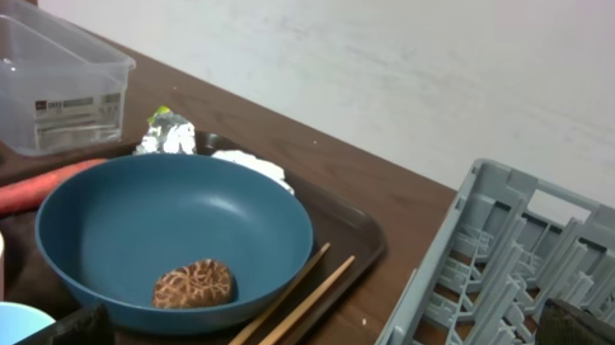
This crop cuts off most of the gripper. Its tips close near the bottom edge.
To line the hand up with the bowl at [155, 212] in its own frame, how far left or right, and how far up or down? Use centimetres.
To center the bowl at [155, 212] on the tool axis, the gripper moves 16.2 centimetres left and 10.9 centimetres down.
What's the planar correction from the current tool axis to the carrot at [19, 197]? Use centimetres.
In gripper coordinates, pointing the fingers straight at the carrot at [19, 197] calls for a shift of 25.9 centimetres left and 7.8 centimetres down.
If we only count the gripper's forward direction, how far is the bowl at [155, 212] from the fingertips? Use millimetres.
265 millimetres.
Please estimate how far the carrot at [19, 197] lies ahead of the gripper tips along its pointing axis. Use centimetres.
Around 23.3 centimetres forward.
